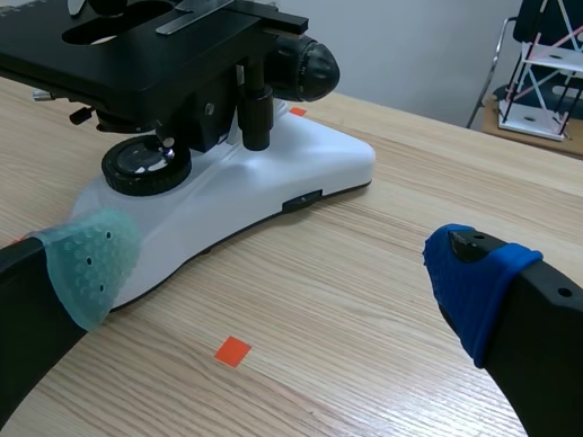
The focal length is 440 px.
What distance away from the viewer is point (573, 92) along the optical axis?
1.211 meters

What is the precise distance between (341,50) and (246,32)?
125.0 cm

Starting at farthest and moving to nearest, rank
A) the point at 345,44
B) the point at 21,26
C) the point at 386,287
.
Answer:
the point at 345,44
the point at 386,287
the point at 21,26

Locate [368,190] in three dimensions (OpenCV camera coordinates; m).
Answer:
(0.079, -0.028, 0.453)

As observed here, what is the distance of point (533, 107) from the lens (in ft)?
3.766

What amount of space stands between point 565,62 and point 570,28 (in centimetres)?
10.6

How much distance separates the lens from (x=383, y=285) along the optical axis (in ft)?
1.182

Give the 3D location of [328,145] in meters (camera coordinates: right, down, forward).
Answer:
(0.035, -0.068, 0.418)

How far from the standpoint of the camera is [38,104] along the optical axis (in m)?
0.560

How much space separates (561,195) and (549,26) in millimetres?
841

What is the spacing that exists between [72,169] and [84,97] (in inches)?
10.70

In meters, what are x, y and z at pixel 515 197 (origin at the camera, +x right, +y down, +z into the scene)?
(0.235, -0.022, 0.450)

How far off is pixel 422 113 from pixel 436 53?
0.209 metres

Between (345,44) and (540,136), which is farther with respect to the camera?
(345,44)

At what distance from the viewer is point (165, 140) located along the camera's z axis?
1.082 ft

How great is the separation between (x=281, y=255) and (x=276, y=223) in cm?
4.1

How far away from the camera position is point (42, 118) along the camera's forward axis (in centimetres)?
53.5

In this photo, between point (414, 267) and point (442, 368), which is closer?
point (442, 368)

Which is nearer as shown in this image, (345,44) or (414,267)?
(414,267)

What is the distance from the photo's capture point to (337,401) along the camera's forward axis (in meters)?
0.287

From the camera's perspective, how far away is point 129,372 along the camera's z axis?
0.301m

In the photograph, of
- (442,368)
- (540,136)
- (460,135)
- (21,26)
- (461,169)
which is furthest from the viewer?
(540,136)

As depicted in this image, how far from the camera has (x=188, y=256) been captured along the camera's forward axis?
1.149ft
